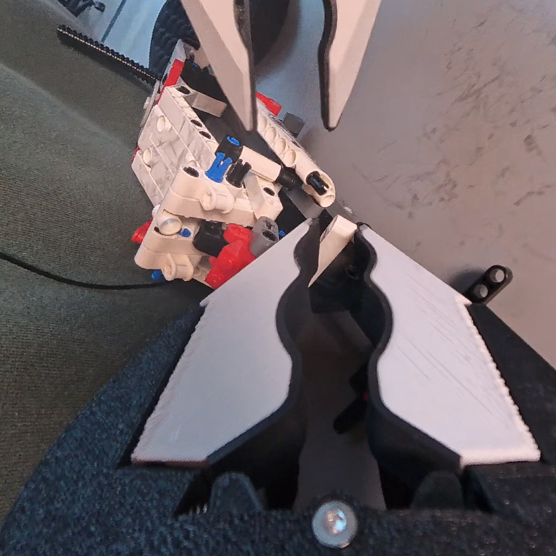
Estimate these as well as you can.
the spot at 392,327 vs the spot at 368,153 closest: spot at 392,327
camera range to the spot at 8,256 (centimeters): 15.8
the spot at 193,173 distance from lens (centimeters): 13.4
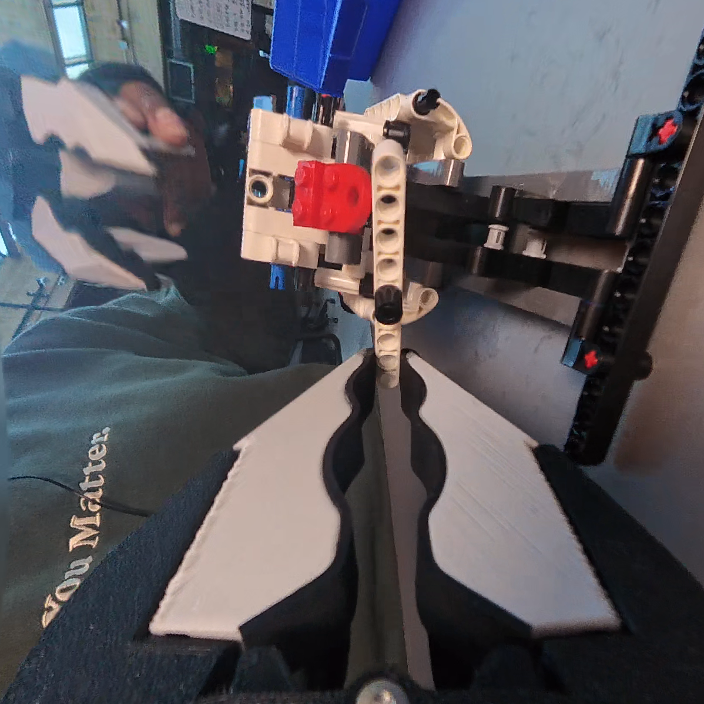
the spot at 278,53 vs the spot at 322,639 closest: spot at 322,639
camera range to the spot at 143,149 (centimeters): 20.3
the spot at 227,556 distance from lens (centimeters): 7.2
